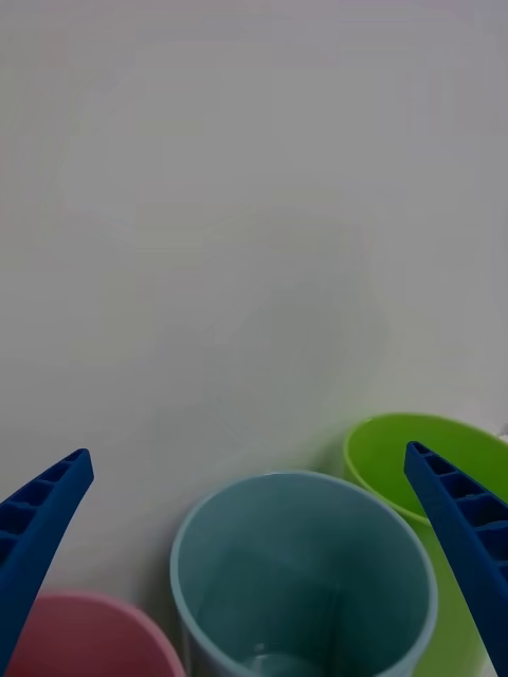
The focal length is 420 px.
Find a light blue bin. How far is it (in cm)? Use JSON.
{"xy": [306, 577], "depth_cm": 35.1}
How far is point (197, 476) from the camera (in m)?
0.315
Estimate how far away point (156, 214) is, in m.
0.232
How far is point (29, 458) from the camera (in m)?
0.230
